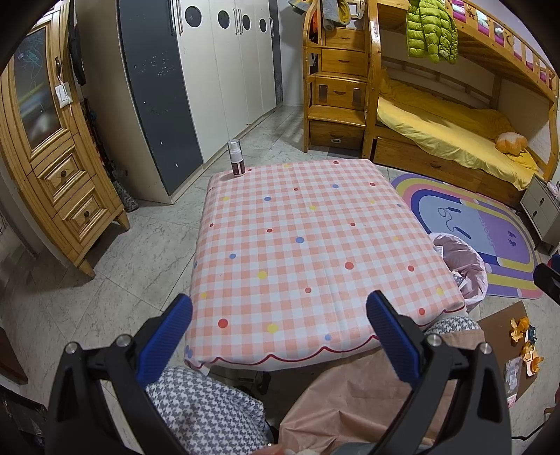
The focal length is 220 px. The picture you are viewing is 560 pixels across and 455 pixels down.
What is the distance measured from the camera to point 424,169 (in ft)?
4.071

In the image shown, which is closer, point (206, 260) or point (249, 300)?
point (249, 300)

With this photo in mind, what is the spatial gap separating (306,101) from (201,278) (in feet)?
4.449

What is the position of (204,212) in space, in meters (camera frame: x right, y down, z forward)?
(-0.172, -0.056, 0.479)

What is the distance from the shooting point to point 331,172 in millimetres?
536

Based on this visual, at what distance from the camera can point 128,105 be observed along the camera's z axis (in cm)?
70.8

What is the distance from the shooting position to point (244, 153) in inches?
62.02

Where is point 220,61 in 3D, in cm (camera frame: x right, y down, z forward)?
(-42.3, -126.7, 112.7)

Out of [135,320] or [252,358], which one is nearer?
[252,358]

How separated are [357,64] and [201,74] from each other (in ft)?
4.470

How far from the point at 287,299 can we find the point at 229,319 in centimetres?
9.1

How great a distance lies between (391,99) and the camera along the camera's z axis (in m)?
1.572

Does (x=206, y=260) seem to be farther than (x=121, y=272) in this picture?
No

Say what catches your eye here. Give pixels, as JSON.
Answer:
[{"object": "brown cardboard sheet", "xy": [497, 326]}]

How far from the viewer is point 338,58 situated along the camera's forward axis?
1.402 m

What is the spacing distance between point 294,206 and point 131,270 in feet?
2.974

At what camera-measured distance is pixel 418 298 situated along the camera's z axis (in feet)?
0.938

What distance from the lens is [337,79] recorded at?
1298 mm
